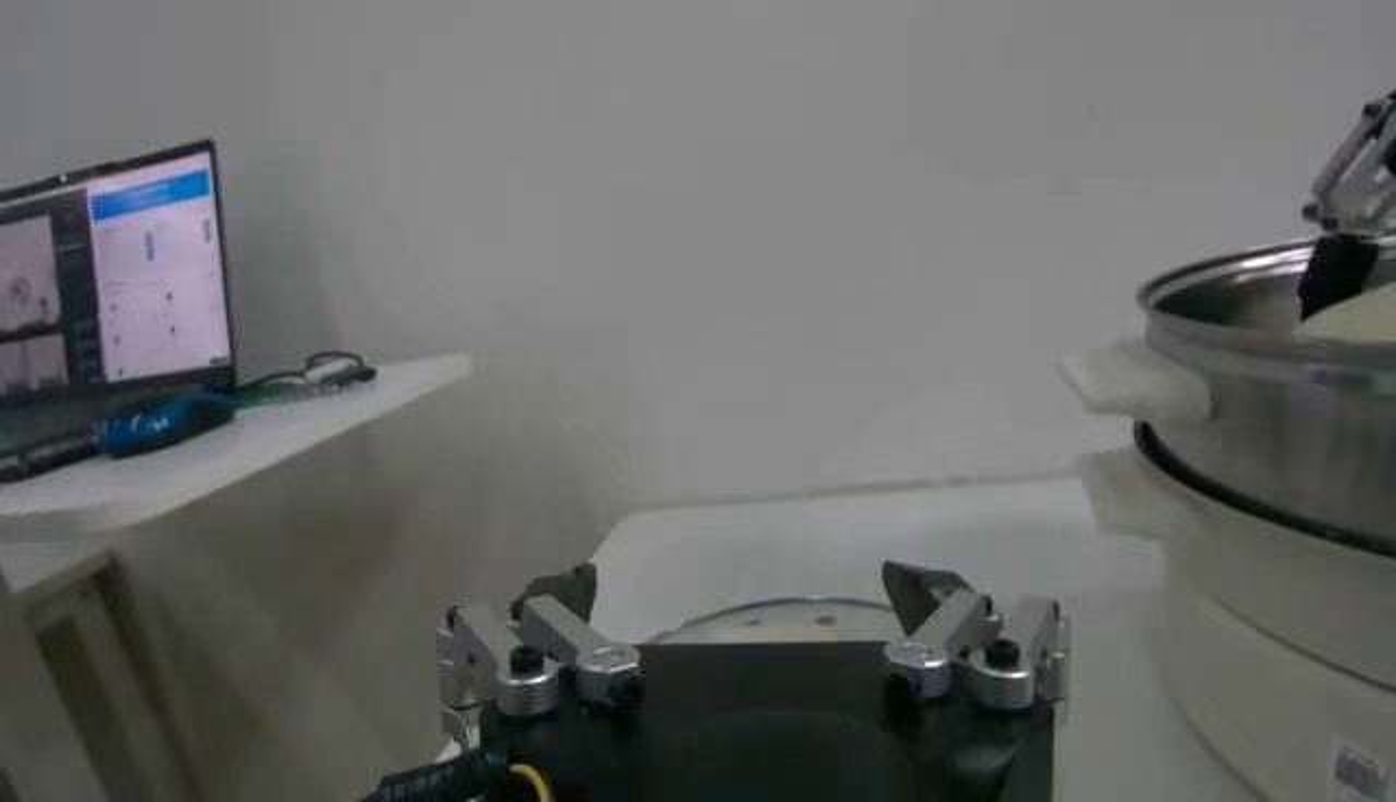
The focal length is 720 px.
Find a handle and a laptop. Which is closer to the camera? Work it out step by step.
Handle: pixel (1126, 380), depth ≈ 31.2 cm
Laptop: pixel (114, 258), depth ≈ 76.4 cm
Depths: 31.2 < 76.4
Closer to the camera: handle
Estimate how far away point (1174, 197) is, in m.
0.59
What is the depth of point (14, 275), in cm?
81.1
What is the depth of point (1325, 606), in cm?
26.1
